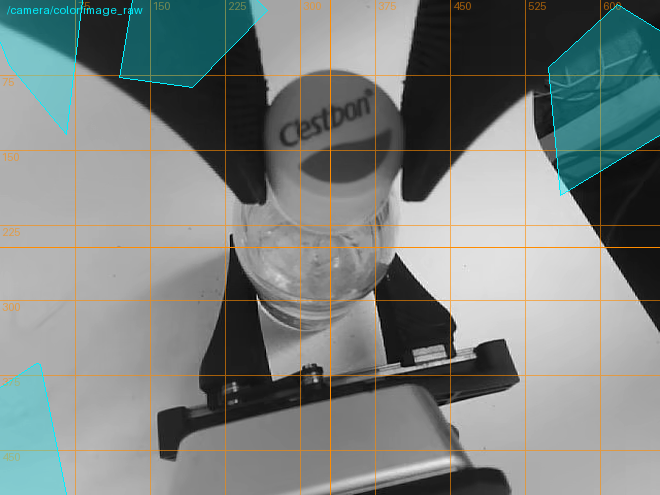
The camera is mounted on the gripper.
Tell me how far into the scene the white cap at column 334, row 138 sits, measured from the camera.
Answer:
100 millimetres.
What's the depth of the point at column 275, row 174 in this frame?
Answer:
Around 102 millimetres.
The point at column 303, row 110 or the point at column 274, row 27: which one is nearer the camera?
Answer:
The point at column 303, row 110 is closest.
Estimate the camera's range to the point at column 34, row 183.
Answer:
268 millimetres or so.
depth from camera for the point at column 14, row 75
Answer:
About 278 millimetres.
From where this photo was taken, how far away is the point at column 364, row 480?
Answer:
112 millimetres, roughly.
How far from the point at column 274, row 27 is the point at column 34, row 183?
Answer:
The distance is about 163 millimetres.
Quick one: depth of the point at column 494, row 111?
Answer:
Roughly 82 millimetres from the viewpoint.
